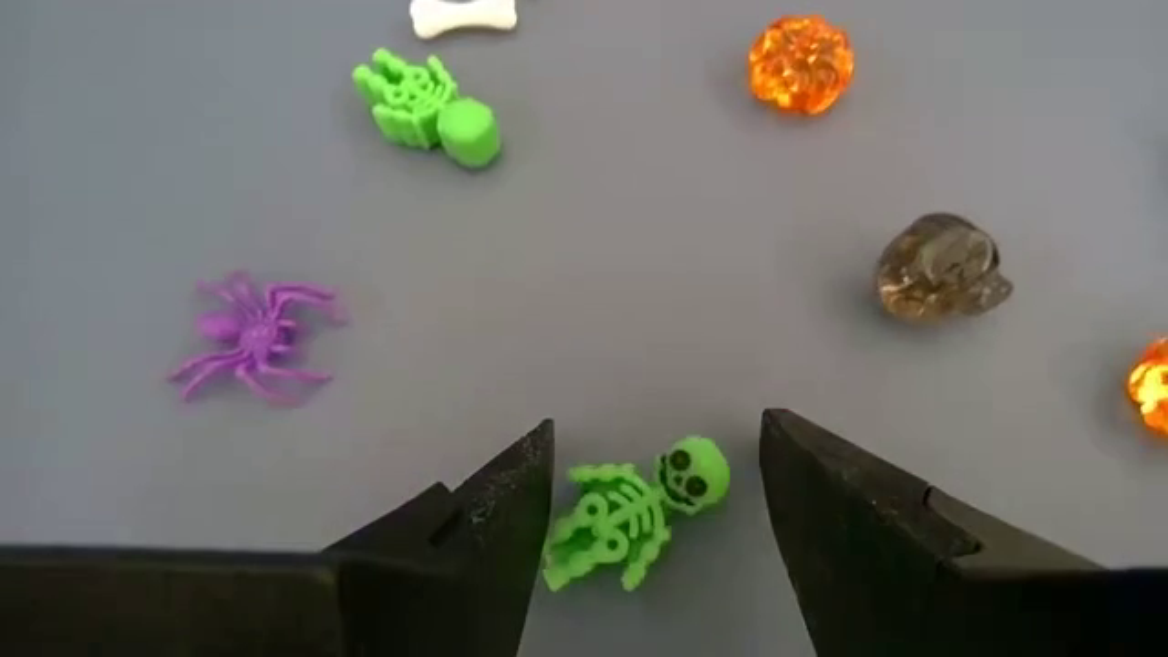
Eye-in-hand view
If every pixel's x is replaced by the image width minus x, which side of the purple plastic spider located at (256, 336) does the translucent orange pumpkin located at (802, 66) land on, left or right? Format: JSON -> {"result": "left"}
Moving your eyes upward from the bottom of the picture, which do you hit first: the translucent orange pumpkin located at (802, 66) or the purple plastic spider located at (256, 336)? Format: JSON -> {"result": "the purple plastic spider"}
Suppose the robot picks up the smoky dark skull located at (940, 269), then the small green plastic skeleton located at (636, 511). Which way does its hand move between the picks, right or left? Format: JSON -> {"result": "left"}
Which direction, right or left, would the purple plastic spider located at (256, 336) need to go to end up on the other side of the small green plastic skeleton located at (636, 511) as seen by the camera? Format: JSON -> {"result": "right"}
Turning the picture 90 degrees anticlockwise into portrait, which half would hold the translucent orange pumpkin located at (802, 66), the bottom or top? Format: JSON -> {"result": "top"}
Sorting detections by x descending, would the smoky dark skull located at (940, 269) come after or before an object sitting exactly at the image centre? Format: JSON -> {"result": "before"}
